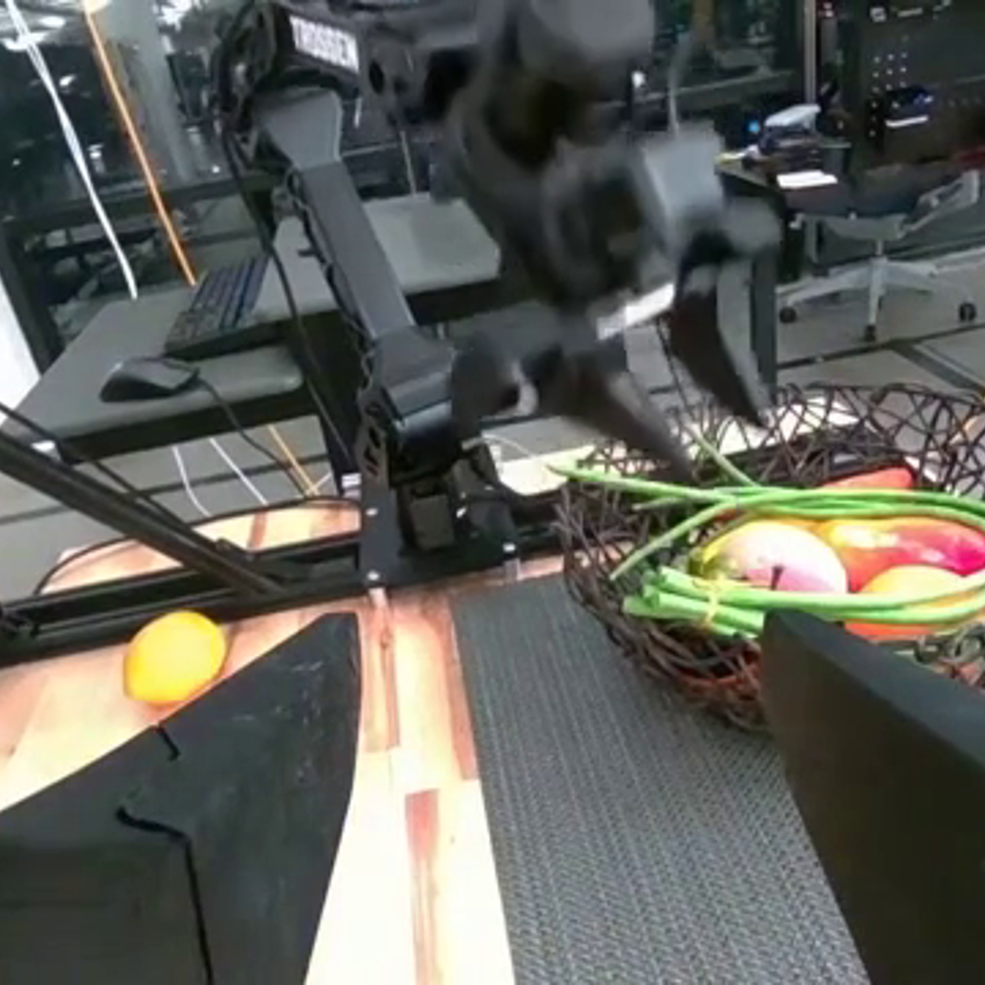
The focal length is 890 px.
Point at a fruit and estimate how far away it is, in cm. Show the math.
Position in the image: (173, 666)
Opposite edges: (124, 658), (225, 658)
Span in the image = 225 - 124 = 101 px
Actual span ~ 6.7 cm
Distance = focal length * actual span / span in the image = 890 * 6.7 / 101 = 59.0 cm
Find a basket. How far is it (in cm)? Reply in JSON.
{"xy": [980, 452], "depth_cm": 60.8}
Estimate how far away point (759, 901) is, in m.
0.409
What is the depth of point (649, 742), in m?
0.508
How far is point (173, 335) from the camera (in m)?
1.182
